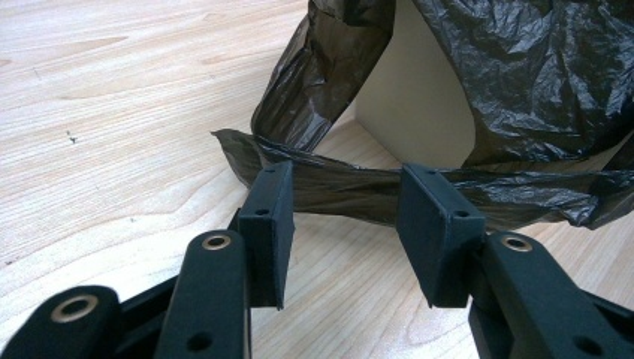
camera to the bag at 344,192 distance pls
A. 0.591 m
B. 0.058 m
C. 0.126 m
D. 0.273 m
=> C
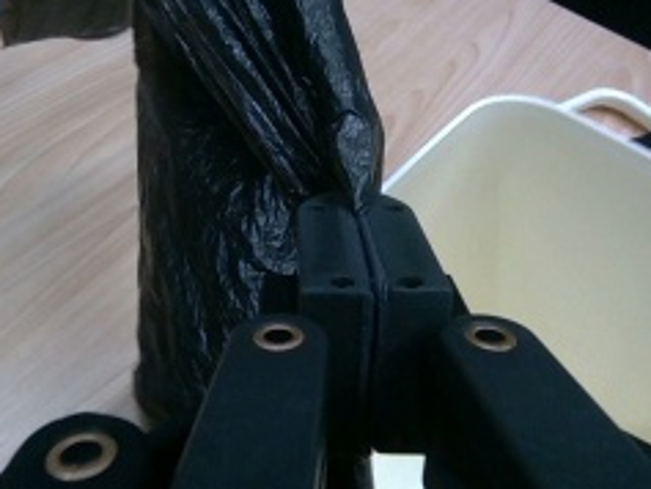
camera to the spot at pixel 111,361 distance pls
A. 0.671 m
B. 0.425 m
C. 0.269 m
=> C
